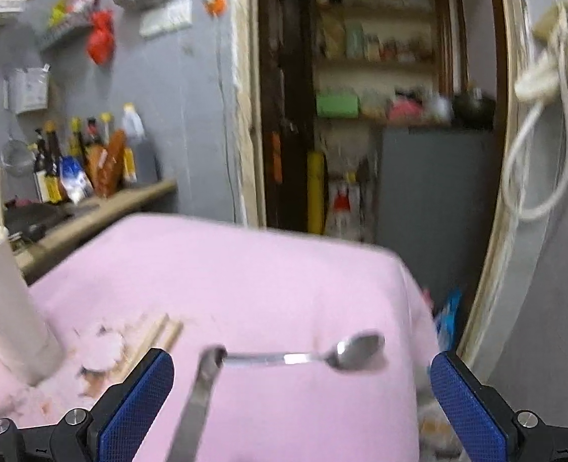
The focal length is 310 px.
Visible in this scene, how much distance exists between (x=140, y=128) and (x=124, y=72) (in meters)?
0.235

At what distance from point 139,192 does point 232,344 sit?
68.1cm

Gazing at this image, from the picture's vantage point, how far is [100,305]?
29.9cm

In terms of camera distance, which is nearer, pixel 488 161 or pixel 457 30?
pixel 488 161

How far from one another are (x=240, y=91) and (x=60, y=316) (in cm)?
67.5

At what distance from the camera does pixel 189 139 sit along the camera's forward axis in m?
0.831

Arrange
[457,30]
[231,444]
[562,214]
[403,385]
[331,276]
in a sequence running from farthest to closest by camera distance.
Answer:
[457,30]
[562,214]
[331,276]
[403,385]
[231,444]

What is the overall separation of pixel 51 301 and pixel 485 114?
4.329 feet

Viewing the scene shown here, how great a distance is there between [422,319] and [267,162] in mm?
624

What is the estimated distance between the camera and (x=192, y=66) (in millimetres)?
746

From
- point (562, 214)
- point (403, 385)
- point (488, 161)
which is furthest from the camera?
point (488, 161)

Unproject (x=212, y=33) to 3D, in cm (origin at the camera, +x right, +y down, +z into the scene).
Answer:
(-19.6, -53.7, 69.7)

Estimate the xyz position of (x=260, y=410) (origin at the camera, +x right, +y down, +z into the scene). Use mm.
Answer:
(-17, 119, 182)

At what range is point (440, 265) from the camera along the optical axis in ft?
3.703

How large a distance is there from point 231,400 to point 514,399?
884 mm

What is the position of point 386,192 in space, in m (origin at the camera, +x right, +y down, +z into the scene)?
(0.372, -0.146, 1.089)

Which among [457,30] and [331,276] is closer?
[331,276]

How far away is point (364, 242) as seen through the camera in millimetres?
1710

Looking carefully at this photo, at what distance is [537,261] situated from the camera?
0.646 m

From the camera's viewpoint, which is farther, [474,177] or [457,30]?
[457,30]

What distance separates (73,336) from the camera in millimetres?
251

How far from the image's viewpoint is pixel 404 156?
101.9 centimetres

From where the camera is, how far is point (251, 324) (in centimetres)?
27.1
